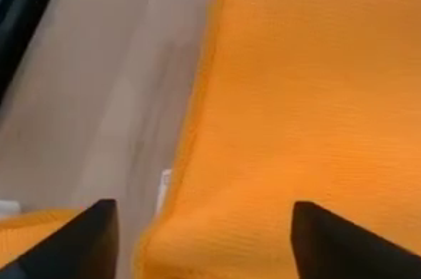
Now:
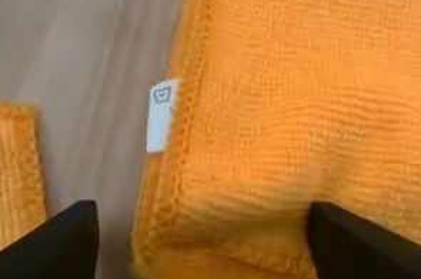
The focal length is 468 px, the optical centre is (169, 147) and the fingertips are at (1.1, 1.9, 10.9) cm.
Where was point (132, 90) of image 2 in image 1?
[144, 199]
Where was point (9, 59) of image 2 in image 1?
[63, 178]
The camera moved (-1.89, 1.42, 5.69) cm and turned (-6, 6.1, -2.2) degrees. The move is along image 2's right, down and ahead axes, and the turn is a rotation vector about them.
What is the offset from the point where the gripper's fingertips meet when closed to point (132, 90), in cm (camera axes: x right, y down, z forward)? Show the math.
Match in image 1: (144, 199)
Lens distortion: small
With the camera's turn undone = (144, 199) rotated by (6, -6.1, 2.2) degrees = (93, 148)
Shift in y = 148 − 90 = 58 px
Pixels from centre = 148 − 147 = 1 px
Depth = (focal length × move down − pixels from centre × move ahead) ÷ shift = (468 × 1.42 − 1 × 5.69) ÷ 58 = (664.56 − 5.69) ÷ 58 = 658.87 ÷ 58 = 11.4 cm
Right of the camera = (x − centre x) × depth ÷ focal length = (132 − 169) × 11.4 ÷ 468 = -0.9 cm
Down from the camera = (y − centre y) × depth ÷ focal length = (90 − 147) × 11.4 ÷ 468 = -1.4 cm
Offset = (right, down, depth) − fingertips = (-0.9, -1.4, 11.4) − (1.1, 1.9, 10.9) = (-2.0, -3.3, 0.5) cm
Between the fingers? no
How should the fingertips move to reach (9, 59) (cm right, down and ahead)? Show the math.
Match in image 1: (63, 178)
Lens distortion: small
With the camera's turn undone = (63, 178) rotated by (6, -6.1, 2.2) degrees = (9, 124)
Shift in y = 124 − 59 = 65 px
Pixels from centre = 124 − 147 = -23 px
Depth = (focal length × move down − pixels from centre × move ahead) ÷ shift = (468 × 1.42 − (-23) × 5.69) ÷ 65 = (664.56 − (-130.87)) ÷ 65 = 795.43 ÷ 65 = 12.2 cm
Right of the camera = (x − centre x) × depth ÷ focal length = (9 − 169) × 12.2 ÷ 468 = -4.2 cm
Down from the camera = (y − centre y) × depth ÷ focal length = (59 − 147) × 12.2 ÷ 468 = -2.3 cm
Offset = (right, down, depth) − fingertips = (-4.2, -2.3, 12.2) − (1.1, 1.9, 10.9) = (-5.3, -4.2, 1.3) cm
Between the fingers? no
